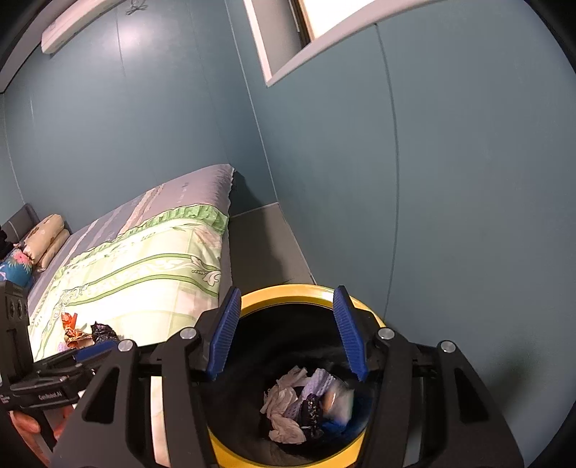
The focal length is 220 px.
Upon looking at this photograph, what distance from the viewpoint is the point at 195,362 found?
6.6 centimetres

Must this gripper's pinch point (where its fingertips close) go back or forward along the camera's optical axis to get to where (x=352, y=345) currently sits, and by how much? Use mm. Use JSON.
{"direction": "back", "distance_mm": 48}

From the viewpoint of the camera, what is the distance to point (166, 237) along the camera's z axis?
58.2 cm

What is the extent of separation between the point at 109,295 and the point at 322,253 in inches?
25.98

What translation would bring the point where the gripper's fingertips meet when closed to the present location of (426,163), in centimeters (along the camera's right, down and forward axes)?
(11.9, -9.6, 2.7)

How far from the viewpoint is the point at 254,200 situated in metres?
1.759

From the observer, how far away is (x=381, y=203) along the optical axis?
259 mm

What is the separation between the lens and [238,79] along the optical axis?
49.10 inches

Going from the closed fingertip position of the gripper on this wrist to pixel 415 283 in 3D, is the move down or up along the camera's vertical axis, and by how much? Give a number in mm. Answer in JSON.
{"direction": "down", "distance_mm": 22}

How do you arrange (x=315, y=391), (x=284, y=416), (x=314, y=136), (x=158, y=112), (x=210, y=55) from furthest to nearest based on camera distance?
(x=158, y=112)
(x=210, y=55)
(x=314, y=136)
(x=315, y=391)
(x=284, y=416)

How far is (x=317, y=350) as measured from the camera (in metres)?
0.360

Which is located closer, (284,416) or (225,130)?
(284,416)

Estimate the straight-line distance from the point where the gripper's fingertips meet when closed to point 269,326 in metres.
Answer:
0.227

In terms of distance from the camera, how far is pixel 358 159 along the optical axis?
11.02 inches

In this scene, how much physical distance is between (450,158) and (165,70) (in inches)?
68.94

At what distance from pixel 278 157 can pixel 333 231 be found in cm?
64.4

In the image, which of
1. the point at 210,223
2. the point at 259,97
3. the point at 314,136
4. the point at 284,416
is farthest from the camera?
the point at 259,97

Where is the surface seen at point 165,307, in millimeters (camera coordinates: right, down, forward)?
(-236, 143, 367)

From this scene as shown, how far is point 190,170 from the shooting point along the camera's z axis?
151.5 centimetres

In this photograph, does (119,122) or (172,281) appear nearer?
(172,281)

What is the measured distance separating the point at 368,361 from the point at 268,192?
1.736 m

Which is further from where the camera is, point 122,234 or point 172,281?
point 122,234

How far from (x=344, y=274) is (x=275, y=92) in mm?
590

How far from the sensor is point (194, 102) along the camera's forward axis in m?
1.262

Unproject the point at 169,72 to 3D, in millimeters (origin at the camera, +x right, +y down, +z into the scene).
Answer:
(-835, -1137, 1087)

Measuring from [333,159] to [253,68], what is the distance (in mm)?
848

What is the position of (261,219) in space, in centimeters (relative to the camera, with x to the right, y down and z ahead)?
(-19.3, -10.3, 164.9)
